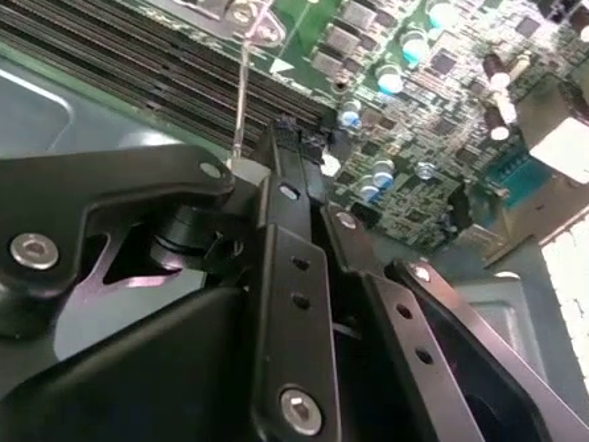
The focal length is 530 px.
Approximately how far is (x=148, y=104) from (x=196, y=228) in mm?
121

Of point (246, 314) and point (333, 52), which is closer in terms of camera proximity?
point (246, 314)

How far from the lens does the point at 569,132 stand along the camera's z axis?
169 millimetres

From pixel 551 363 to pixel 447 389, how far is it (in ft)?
0.35

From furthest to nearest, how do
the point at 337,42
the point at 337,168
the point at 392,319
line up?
1. the point at 337,168
2. the point at 337,42
3. the point at 392,319

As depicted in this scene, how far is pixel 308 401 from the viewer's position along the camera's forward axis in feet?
0.22

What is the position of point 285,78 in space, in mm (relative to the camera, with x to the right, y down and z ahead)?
(-3, -54, 197)

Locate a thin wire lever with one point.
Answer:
[242,89]

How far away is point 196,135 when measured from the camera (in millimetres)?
218

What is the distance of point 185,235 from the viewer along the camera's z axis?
0.11 metres

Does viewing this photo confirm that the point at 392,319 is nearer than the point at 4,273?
No

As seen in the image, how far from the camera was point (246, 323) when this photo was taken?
7.9cm

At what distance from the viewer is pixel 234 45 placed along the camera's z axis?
18.8cm

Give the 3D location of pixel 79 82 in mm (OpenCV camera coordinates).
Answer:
(-88, -57, 204)

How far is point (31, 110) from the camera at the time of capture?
194mm

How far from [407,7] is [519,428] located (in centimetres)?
13.3

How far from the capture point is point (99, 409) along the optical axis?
2.30 inches
